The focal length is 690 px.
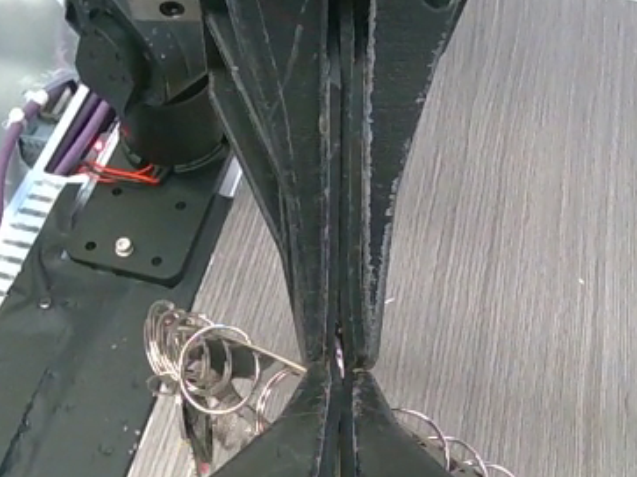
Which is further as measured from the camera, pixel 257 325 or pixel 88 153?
pixel 88 153

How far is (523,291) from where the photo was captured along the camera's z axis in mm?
394

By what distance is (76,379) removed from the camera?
361 mm

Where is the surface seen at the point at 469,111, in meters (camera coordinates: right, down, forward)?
(0.102, -0.085, 0.470)

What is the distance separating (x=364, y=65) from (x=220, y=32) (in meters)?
0.04

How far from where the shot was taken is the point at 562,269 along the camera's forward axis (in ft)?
1.32

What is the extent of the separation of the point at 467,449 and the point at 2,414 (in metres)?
0.24

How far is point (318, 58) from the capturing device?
4.73 inches

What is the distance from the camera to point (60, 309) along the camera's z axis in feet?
1.25

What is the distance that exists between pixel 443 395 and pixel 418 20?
0.27 m

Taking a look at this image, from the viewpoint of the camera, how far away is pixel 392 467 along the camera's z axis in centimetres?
8.8

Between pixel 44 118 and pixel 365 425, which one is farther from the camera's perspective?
pixel 44 118

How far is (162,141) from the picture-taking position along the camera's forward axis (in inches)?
15.61

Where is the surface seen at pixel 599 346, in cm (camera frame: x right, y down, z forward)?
(15.8, 6.1, 37.5)

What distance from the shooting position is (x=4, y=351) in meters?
0.37

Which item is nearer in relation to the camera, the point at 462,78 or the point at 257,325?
the point at 257,325

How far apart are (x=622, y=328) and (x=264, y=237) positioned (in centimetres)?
21.4
